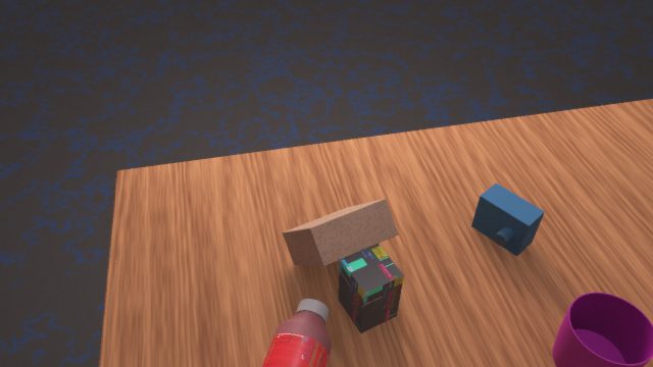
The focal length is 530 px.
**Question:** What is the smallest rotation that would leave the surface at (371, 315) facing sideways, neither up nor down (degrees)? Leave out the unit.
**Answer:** 0

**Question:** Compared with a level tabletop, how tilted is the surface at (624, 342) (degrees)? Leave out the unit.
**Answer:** 85

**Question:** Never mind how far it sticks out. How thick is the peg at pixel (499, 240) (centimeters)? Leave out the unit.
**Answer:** 1.5

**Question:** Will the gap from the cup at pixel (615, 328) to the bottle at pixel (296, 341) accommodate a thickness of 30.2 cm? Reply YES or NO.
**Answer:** NO

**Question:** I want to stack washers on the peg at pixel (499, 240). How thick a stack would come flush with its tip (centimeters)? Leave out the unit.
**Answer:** 1.6

